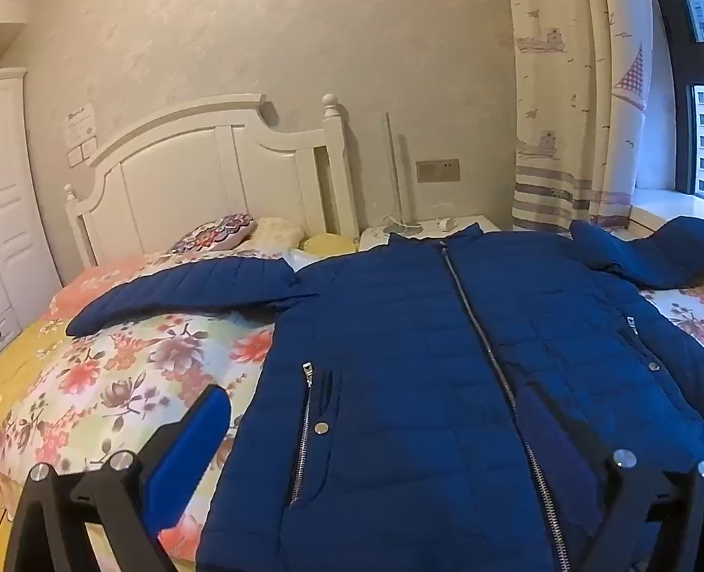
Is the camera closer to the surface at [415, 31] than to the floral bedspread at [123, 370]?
no
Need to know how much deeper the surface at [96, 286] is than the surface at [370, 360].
Approximately 79.9 cm.
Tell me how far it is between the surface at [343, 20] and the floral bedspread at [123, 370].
I'd say 138.0 cm.
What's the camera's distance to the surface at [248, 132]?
Around 125.5 cm.
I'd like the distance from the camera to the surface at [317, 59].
Roughly 115.7 cm from the viewpoint.
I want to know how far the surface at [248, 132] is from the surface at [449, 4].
approx 97.5 cm
